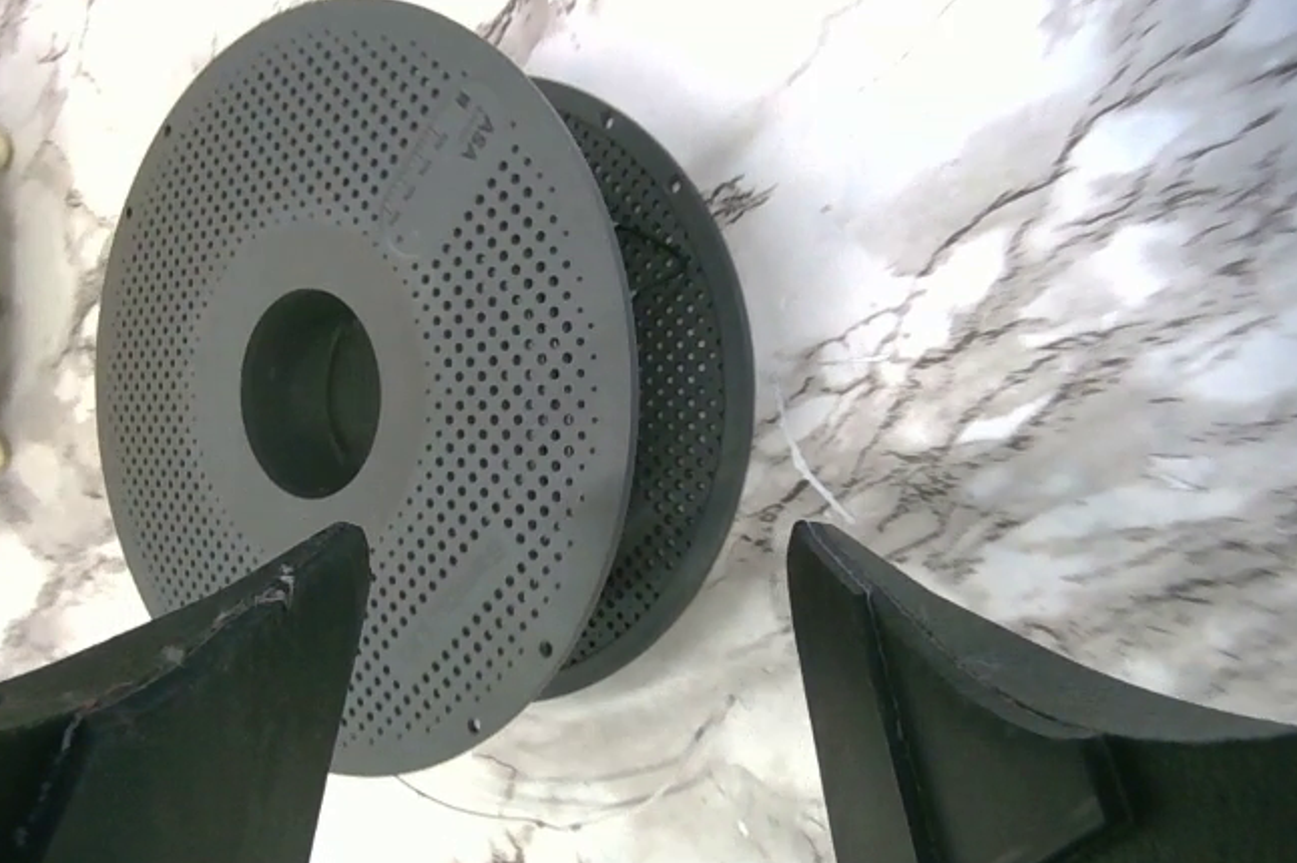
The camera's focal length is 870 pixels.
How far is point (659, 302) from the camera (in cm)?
23.3
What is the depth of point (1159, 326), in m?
0.18
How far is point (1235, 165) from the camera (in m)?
0.18
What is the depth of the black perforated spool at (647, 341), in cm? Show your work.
Physical size ~ 14.2 cm
Edge pixels: (643, 131), (653, 641)
Size in the image = sqrt((653 - 643)**2 + (641 - 131)**2) = 510 px
Depth = focal length * physical size / size in the image = 870 * 14.2 / 510 = 24.2 cm
